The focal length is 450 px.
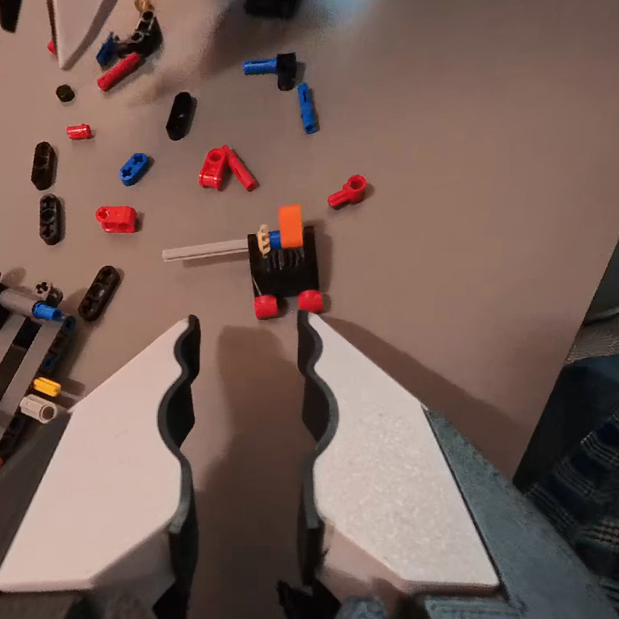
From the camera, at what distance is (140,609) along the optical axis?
51 mm

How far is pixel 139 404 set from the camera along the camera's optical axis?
89mm

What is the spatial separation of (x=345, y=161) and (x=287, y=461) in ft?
0.41

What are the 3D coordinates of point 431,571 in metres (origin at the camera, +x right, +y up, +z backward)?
(0.017, -0.038, -0.062)

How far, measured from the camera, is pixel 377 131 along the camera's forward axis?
204 mm

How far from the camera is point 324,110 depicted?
0.686ft

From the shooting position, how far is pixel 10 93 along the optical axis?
21.7 centimetres

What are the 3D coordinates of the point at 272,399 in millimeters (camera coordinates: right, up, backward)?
(-15, -34, -154)

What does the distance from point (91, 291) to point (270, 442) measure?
0.09 metres

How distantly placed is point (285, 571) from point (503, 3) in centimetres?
25.3

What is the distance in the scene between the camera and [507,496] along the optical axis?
7.6cm

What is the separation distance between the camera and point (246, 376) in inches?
6.20

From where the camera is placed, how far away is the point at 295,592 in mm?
128

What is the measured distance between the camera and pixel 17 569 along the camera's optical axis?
0.177 ft

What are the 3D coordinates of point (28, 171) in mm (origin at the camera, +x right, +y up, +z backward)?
(-130, 61, -197)
